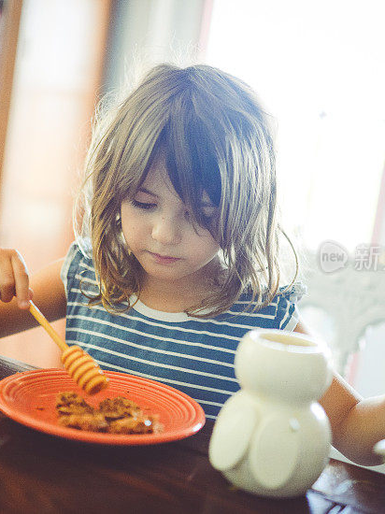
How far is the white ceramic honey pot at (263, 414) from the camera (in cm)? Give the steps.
Endpoints: (271, 329), (271, 498)
Physical span ~ 13.5 cm
Span in pixels = 498 - 329 = 169 px
Focal length ~ 620 px
Distance from the camera = focal length * physical span / span in pixels = 620 * 13.5 / 169 = 49.5 cm
